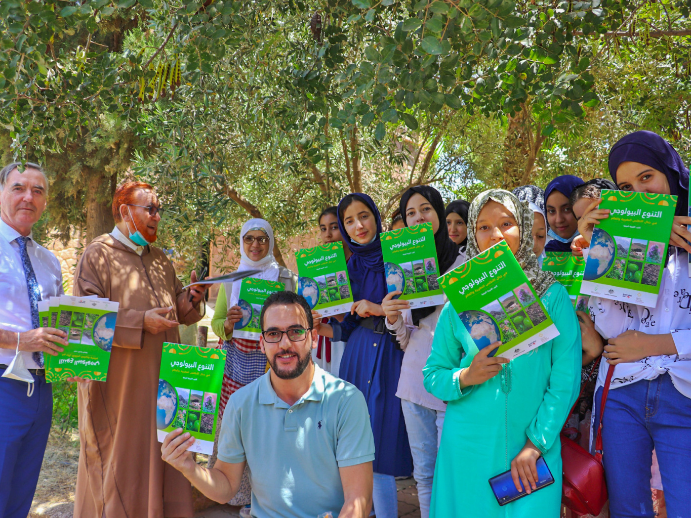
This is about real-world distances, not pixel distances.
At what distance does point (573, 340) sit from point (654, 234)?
1.83ft

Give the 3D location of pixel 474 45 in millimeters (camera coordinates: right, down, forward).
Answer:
(672, -1115, 2823)

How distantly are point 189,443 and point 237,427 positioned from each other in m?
0.29

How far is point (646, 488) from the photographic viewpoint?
226cm

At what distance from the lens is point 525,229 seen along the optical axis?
2.57m

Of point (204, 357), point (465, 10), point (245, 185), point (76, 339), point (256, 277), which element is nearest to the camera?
point (204, 357)

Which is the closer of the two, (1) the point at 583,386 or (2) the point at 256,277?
(1) the point at 583,386

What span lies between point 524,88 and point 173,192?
10.4 ft

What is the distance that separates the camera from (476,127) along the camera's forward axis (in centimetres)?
710

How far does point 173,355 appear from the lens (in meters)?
2.17

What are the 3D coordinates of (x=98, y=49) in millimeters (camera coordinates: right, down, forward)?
(-3017, -2561, 6608)

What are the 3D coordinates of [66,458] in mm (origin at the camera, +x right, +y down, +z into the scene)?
(-2938, 2097, 5687)

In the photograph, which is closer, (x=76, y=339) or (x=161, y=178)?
(x=76, y=339)

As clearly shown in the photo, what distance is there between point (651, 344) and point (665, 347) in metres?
0.05

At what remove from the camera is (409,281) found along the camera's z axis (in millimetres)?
3150

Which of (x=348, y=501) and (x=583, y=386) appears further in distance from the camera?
(x=583, y=386)

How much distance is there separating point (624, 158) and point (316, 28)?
2.56 metres

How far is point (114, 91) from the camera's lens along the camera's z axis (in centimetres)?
370

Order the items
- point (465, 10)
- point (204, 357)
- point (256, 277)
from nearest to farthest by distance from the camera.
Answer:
point (204, 357) → point (465, 10) → point (256, 277)

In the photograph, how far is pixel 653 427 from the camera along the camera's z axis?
2254mm

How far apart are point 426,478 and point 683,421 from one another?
1491 mm

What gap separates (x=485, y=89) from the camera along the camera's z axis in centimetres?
353

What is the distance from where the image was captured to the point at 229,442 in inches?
92.2
